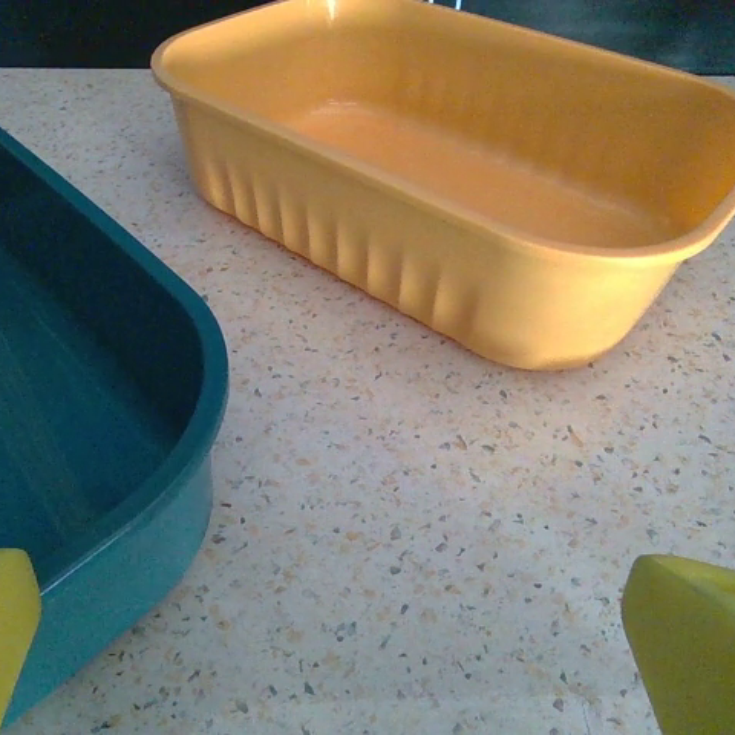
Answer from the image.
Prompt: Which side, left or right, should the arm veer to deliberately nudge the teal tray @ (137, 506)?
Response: Left.

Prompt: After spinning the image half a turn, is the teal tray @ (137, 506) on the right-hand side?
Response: Yes.

